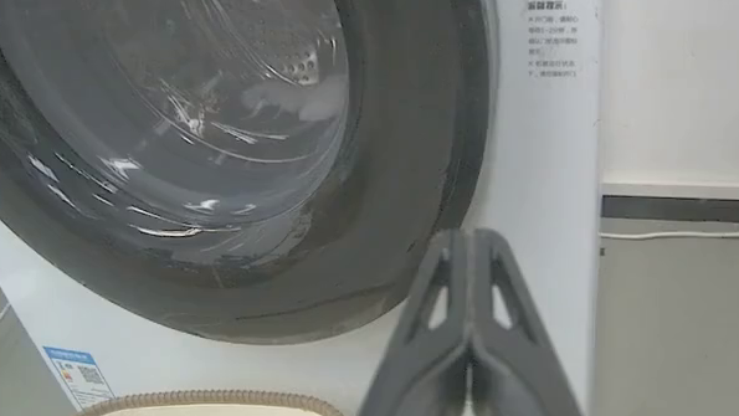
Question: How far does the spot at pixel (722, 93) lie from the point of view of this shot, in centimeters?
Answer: 81.3 centimeters

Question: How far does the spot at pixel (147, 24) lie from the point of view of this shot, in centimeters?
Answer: 48.7 centimeters

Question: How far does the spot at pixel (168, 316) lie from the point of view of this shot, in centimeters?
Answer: 54.5 centimeters

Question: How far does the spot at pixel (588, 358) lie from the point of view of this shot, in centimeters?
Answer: 46.6 centimeters

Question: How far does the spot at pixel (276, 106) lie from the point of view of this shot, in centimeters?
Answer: 47.7 centimeters

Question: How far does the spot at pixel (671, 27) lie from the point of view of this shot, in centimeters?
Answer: 79.7 centimeters

